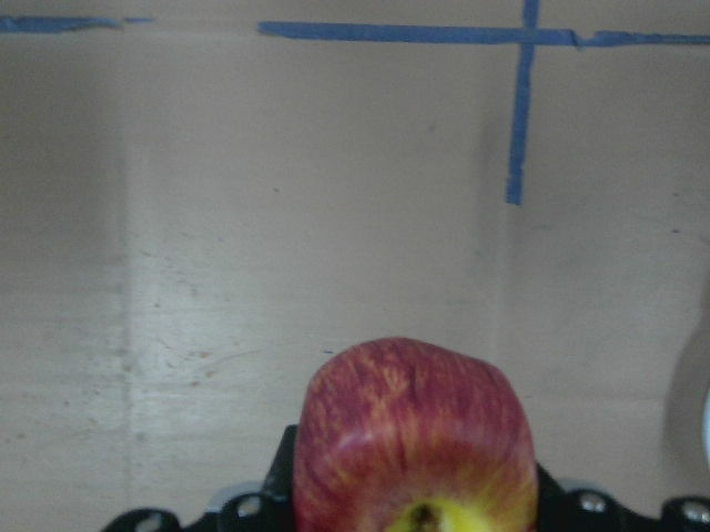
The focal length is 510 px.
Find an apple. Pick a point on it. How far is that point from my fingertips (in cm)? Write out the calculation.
Where the fingertips would meet: at (396, 455), depth ~ 16.0 cm
Apple: at (415, 440), depth ~ 10.9 cm
Forward = object depth - fingertip depth = 10.9 - 16.0 = -5.1 cm
Right of the fingertips ~ 0.1 cm
Down from the fingertips ~ -2.2 cm
Straight-line distance = sqrt(forward**2 + right**2 + down**2) = sqrt((-5.1)**2 + 0.1**2 + (-2.2)**2) = 5.6 cm
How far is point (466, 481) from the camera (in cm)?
10.9
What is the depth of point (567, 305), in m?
0.339
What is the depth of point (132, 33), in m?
0.310
